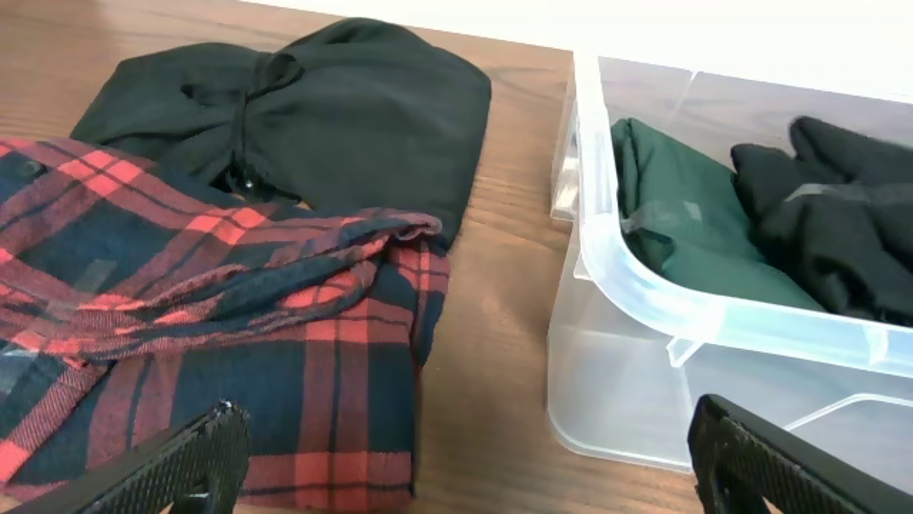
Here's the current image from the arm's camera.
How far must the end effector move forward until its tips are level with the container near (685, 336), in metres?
0.021 metres
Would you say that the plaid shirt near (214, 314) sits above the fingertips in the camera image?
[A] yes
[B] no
[A]
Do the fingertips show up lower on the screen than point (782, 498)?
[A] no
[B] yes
[A]
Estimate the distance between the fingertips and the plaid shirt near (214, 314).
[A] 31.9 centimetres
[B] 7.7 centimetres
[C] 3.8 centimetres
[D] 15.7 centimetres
[D]
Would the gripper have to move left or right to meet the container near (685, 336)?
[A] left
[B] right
[B]
